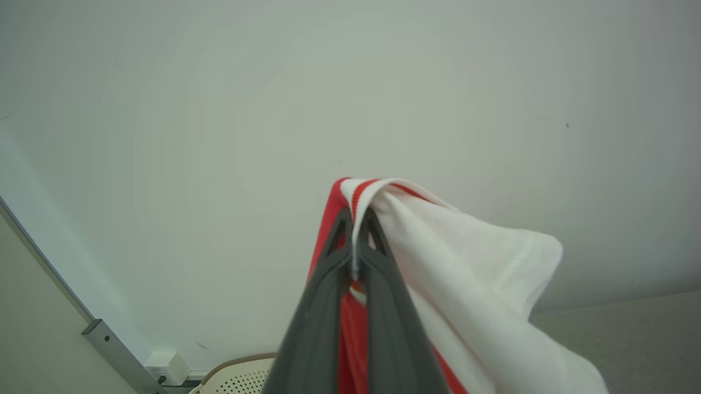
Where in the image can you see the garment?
(465, 257)

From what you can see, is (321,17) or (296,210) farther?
(296,210)

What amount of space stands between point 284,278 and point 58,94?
18.96 inches

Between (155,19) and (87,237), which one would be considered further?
(87,237)

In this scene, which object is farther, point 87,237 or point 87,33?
point 87,237

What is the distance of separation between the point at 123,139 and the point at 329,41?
36.6 centimetres

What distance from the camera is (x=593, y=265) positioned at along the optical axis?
43.4 cm

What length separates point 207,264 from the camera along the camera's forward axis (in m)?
0.492

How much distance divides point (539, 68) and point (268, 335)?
647 millimetres

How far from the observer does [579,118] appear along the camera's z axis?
1.192ft

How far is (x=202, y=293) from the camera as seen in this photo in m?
0.514

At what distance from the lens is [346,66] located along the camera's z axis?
0.367 m

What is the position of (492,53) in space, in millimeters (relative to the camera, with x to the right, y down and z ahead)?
(189, -180, 348)

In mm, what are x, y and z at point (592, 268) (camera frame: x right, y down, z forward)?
(408, 133, 435)

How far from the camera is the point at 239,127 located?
40.5cm

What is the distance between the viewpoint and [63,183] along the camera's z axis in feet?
1.514

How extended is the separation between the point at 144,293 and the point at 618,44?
885mm

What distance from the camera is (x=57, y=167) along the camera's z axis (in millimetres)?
452
